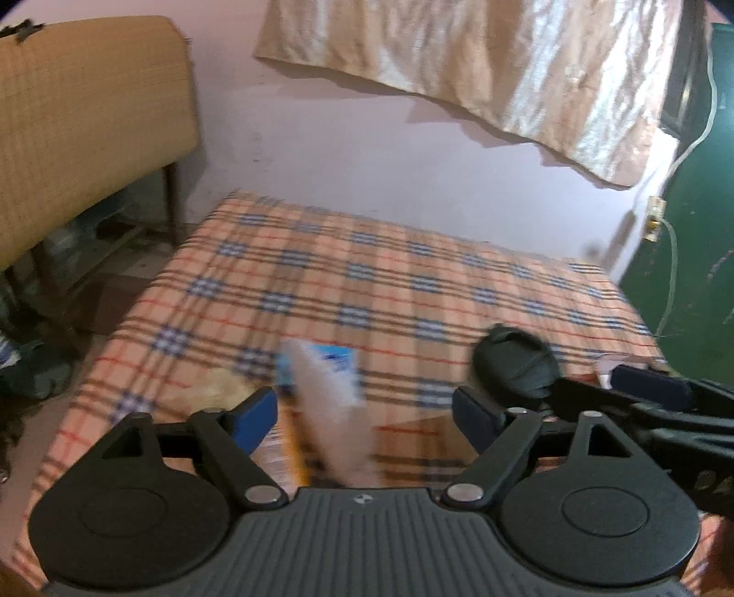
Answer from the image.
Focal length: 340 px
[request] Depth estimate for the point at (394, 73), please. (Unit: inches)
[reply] 30.5 in.
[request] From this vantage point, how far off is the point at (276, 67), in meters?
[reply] 0.789 m.
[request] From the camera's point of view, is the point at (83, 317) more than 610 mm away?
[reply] Yes.
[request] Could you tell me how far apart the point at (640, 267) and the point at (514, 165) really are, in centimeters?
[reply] 63.5 cm.
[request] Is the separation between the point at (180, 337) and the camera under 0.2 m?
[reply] No.
